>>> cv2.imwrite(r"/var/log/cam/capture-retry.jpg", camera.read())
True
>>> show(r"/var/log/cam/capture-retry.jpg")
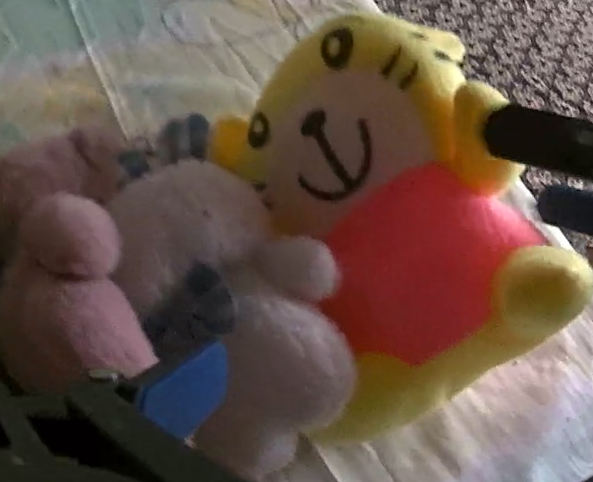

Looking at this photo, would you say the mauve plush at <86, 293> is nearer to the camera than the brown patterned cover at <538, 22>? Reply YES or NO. YES.
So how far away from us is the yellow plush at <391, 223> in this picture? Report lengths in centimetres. Estimated at 20.5 centimetres.
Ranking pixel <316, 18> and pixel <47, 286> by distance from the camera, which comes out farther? Pixel <316, 18> is further.
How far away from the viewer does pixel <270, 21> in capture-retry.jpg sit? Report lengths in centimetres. 37.8 centimetres from the camera.
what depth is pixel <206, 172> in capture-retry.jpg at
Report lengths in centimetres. The camera is 21.4 centimetres from pixel <206, 172> in capture-retry.jpg.
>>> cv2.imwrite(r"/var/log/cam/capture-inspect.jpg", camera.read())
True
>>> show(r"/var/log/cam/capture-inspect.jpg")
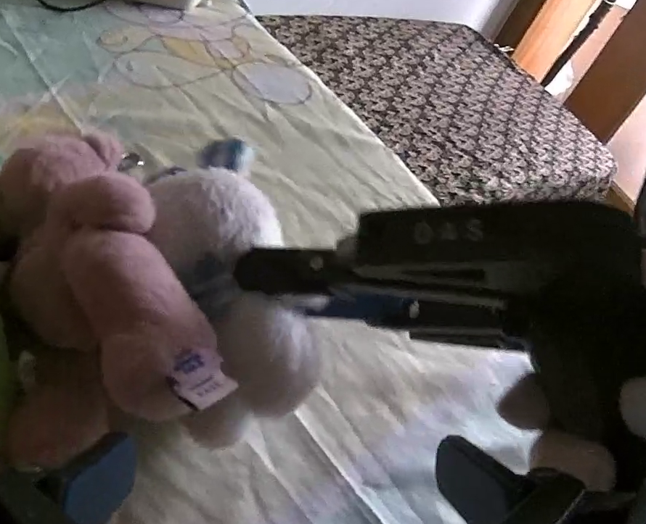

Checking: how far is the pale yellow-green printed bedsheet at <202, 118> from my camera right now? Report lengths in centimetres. Roughly 36.4 centimetres.
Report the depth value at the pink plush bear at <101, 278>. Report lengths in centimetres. Around 16.8 centimetres.
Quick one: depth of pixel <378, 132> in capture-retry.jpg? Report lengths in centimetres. Around 21.3 centimetres.
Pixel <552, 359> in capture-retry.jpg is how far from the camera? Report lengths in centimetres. Roughly 27.2 centimetres.
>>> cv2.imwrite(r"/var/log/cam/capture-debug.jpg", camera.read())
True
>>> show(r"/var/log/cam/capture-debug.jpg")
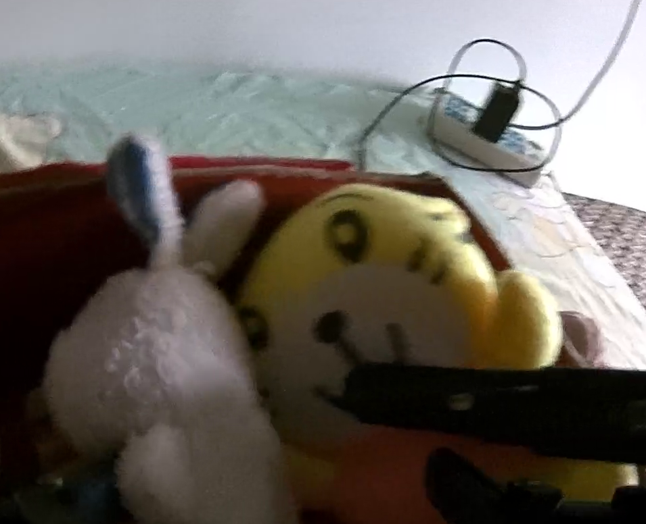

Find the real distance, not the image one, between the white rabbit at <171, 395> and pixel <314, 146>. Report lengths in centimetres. approx 40.4 centimetres
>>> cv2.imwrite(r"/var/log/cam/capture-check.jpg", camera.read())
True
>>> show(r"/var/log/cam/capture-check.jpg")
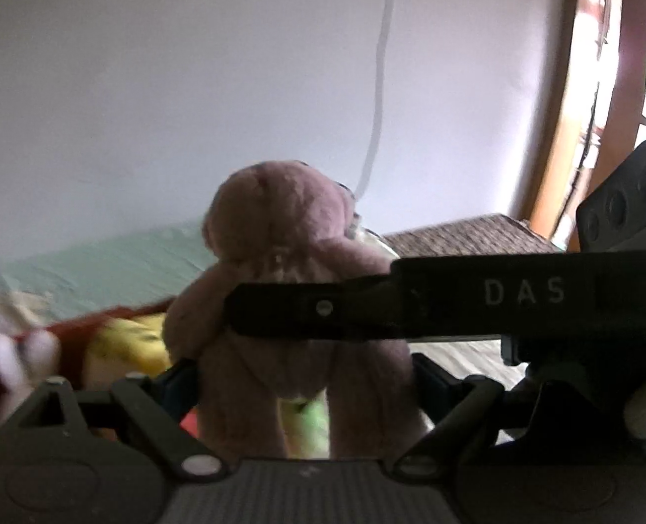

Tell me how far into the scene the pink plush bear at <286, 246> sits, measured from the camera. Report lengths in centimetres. 13.3 centimetres or so.
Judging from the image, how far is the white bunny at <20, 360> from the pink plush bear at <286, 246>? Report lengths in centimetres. They're about 26.5 centimetres apart.
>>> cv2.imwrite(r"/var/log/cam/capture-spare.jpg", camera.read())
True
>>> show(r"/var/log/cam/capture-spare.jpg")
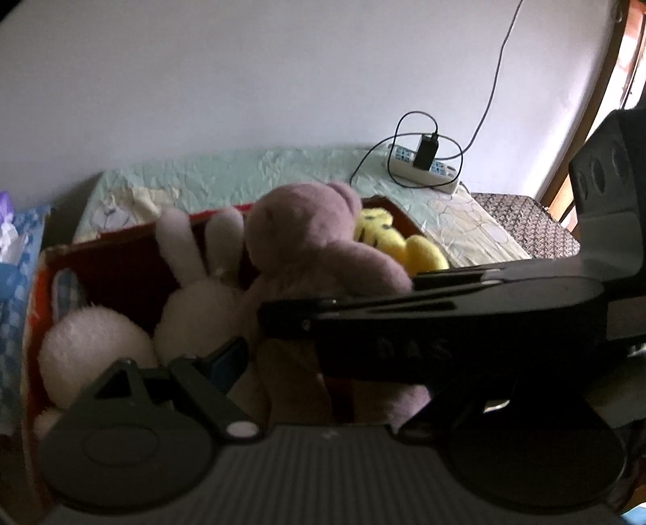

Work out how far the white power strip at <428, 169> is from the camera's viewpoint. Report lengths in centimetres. Somewhere near 58.1 centimetres.
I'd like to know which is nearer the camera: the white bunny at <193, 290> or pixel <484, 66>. The white bunny at <193, 290> is nearer.
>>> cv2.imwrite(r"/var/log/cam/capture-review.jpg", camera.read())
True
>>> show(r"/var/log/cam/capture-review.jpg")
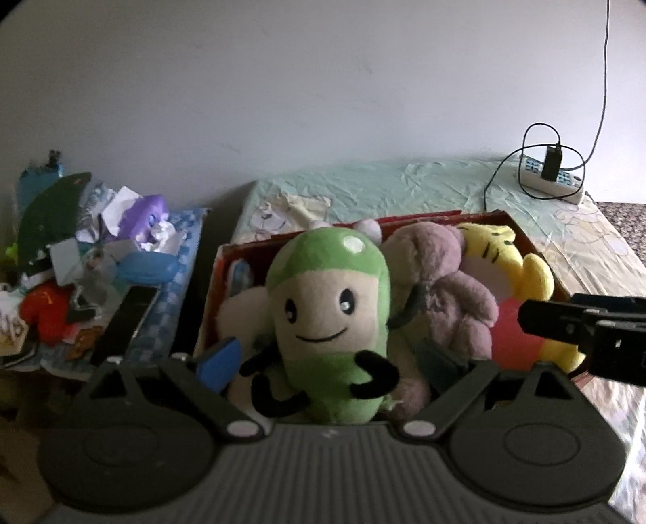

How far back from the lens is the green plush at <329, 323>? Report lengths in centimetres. Estimated at 16.1 centimetres.
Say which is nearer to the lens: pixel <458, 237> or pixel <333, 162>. It looks like pixel <458, 237> is nearer.
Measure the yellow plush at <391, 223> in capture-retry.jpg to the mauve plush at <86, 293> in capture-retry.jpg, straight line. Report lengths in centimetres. Close to 10.9 centimetres.
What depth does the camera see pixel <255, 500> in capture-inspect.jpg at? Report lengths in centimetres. It's roughly 21.4 centimetres from the lens.
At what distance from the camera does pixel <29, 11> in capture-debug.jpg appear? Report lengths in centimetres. 41.9 centimetres or so.
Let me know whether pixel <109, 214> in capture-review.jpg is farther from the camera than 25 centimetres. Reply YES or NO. YES.
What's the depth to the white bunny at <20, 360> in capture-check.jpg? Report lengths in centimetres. The white bunny at <20, 360> in capture-check.jpg sits about 22.1 centimetres away.
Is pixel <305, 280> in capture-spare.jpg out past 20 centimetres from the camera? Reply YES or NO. NO.
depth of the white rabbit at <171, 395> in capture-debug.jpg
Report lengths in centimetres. The white rabbit at <171, 395> in capture-debug.jpg sits about 12.2 centimetres away.
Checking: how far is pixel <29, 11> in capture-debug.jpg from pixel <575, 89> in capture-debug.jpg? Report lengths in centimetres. They're about 83.2 centimetres apart.
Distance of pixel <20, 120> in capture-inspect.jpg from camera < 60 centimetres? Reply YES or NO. YES.
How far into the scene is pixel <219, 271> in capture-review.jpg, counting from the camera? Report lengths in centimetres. Maybe 25.3 centimetres.
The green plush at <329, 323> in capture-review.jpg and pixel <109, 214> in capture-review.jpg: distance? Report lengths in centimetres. Best guess: 55.3 centimetres.
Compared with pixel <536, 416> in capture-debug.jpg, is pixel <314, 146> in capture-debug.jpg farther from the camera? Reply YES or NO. YES.
